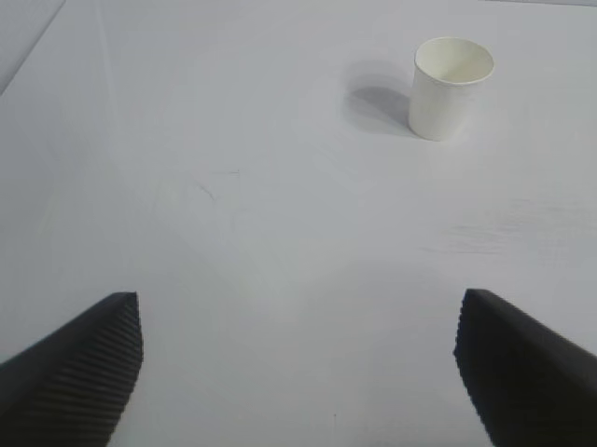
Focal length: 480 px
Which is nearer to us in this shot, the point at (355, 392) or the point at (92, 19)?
It's the point at (355, 392).

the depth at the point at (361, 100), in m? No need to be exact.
0.55 metres.

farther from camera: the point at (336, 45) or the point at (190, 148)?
the point at (336, 45)

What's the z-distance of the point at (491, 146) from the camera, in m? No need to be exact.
About 0.50 metres from the camera.

